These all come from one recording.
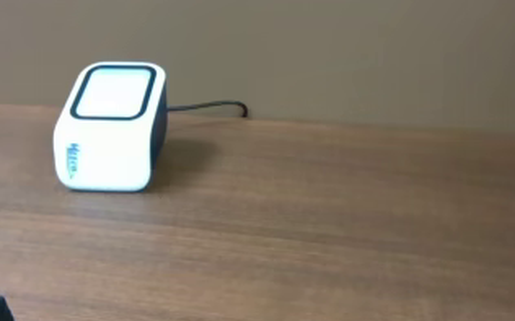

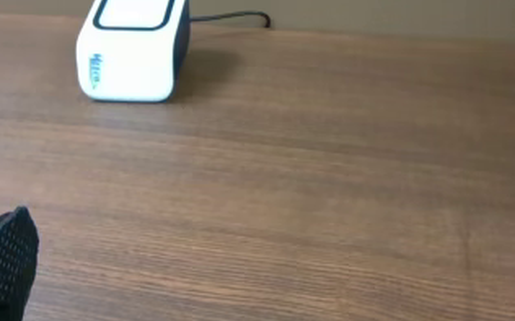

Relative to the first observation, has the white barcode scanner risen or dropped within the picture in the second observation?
Risen
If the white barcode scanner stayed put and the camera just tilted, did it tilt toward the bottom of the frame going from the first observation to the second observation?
Yes
